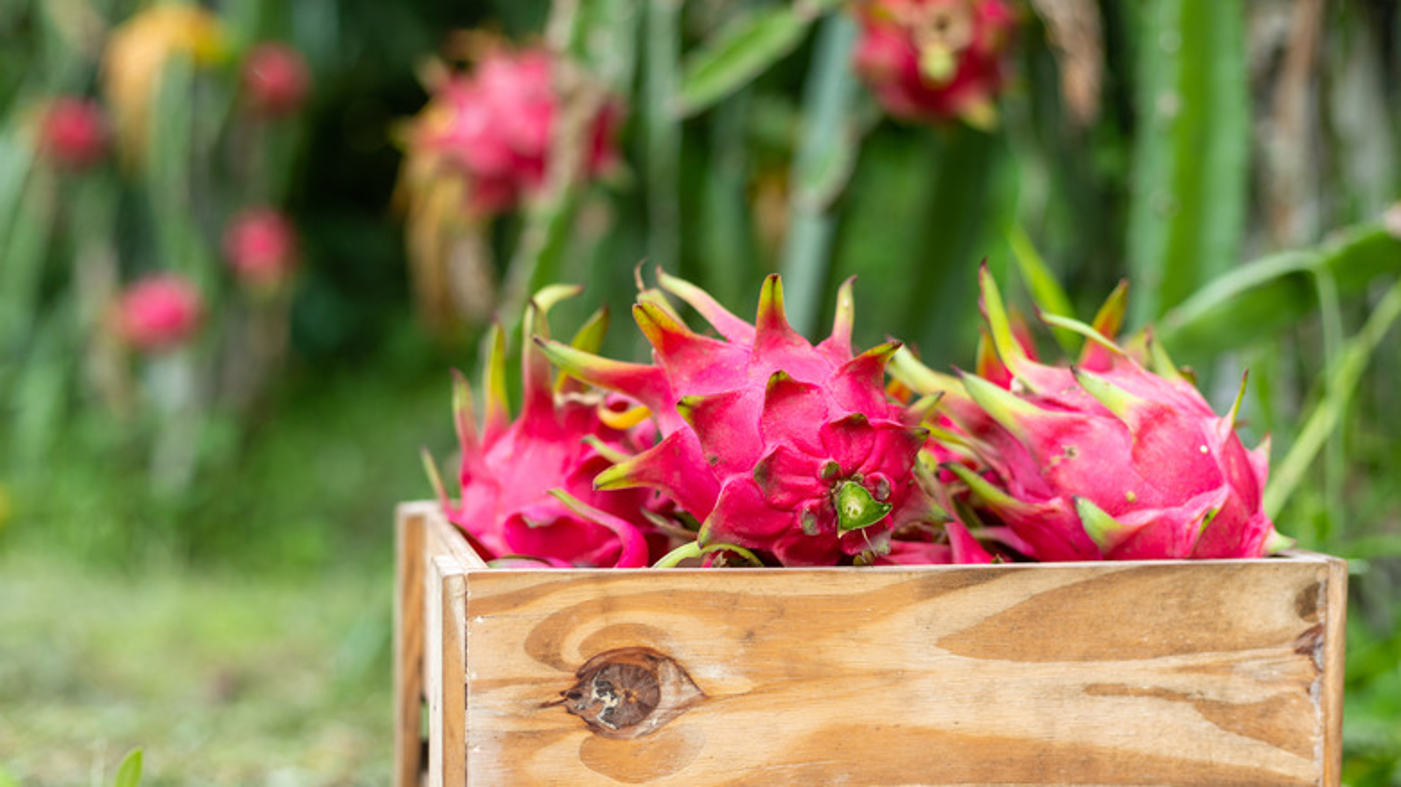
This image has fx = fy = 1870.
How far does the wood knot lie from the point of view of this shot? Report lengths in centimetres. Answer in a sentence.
I'd estimate 55.3cm.
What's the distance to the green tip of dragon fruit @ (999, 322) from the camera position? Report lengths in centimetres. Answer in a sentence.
The depth is 61.4cm.
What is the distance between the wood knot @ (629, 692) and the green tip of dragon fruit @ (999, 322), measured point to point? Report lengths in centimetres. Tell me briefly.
Around 17.5cm.
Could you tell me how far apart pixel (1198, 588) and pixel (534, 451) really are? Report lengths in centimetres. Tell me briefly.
About 21.5cm.
